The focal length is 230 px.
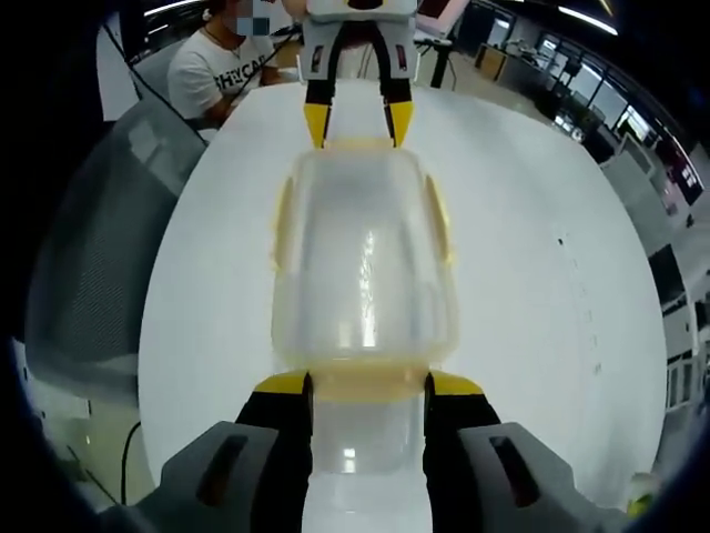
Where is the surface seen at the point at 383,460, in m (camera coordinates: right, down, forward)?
(0.018, 0.165, 0.156)

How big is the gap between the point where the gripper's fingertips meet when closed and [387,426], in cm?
9.0

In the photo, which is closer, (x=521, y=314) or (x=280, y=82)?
(x=521, y=314)

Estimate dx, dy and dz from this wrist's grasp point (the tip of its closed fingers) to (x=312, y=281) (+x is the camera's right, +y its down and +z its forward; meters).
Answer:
(-0.053, -0.046, 0.065)

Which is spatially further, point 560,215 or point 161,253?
point 560,215

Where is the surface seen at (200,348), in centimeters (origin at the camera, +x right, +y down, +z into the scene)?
(-16.3, 7.8, 18.6)

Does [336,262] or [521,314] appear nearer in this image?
[336,262]

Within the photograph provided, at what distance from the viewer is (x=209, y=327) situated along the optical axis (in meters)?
0.20

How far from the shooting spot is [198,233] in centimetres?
24.1

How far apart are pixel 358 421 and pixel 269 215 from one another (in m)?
0.23

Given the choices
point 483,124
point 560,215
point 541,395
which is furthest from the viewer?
point 483,124

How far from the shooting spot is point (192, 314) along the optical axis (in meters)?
0.20

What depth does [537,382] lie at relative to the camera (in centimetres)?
18.6

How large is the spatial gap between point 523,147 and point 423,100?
9.88 inches

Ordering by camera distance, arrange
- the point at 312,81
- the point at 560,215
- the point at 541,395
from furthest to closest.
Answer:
the point at 560,215
the point at 541,395
the point at 312,81

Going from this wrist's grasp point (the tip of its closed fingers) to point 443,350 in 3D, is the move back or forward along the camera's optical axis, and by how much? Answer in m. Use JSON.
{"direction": "forward", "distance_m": 0.069}

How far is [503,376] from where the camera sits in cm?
19.0

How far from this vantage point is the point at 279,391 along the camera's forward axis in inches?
3.35

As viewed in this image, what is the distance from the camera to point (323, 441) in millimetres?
161

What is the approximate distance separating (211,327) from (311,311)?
11.4 centimetres

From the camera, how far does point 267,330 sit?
0.20 m

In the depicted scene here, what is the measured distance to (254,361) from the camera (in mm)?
187

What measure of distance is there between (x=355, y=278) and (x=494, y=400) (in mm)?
182

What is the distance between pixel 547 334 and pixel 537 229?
0.518ft

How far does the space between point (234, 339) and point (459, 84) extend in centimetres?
386.9

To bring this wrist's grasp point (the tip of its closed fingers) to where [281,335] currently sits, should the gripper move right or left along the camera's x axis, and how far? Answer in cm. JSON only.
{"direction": "left", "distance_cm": 8.2}

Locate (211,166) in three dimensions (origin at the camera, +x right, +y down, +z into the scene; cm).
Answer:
(-24.5, -16.9, 29.6)
